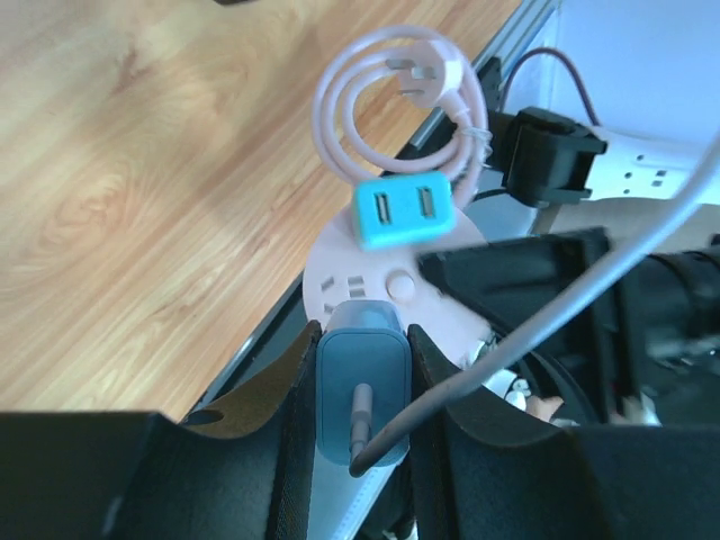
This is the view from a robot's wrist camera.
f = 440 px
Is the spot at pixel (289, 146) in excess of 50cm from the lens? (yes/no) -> No.
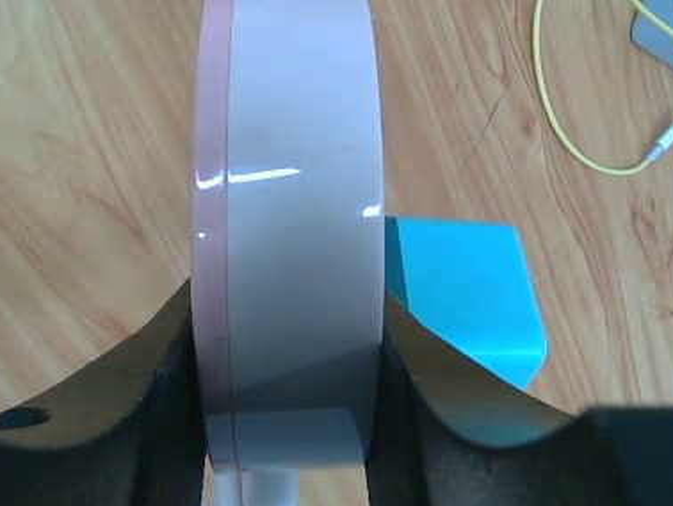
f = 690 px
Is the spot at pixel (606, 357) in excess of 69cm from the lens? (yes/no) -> No.
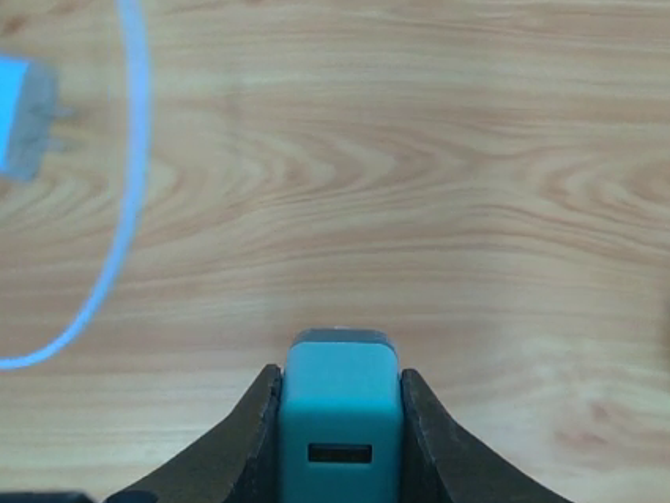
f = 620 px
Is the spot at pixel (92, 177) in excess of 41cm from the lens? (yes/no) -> No.
